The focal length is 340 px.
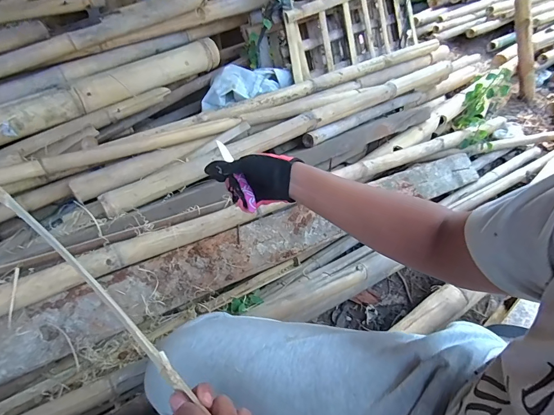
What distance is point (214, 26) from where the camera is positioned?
1.113m

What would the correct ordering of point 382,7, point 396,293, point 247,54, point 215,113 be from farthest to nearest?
point 382,7 > point 247,54 > point 396,293 > point 215,113

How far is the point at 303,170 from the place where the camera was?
54.7cm

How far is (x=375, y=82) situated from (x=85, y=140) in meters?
1.062

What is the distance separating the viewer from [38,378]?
2.148ft

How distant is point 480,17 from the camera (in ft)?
7.197

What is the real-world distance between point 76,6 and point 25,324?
794mm

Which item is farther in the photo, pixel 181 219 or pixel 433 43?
pixel 433 43

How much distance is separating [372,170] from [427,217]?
0.627 metres

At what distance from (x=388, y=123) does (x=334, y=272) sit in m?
0.576

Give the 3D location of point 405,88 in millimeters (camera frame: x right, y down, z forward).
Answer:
(453, -419, 1208)

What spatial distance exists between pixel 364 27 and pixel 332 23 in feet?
0.720

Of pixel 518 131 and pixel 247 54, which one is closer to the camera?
pixel 247 54

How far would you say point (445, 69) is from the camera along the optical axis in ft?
4.398

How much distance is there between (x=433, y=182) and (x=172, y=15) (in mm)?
977

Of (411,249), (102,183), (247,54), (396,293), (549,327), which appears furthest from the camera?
(247,54)

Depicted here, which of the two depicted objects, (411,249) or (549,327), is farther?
(411,249)

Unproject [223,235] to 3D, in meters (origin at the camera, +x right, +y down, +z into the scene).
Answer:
(-0.131, 0.069, 0.818)

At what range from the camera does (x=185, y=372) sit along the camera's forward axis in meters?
0.424

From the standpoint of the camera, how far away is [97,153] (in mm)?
780

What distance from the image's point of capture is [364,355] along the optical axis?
426 millimetres

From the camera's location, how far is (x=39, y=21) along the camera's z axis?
831mm

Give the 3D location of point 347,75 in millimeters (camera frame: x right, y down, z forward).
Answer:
(260, -486, 1259)
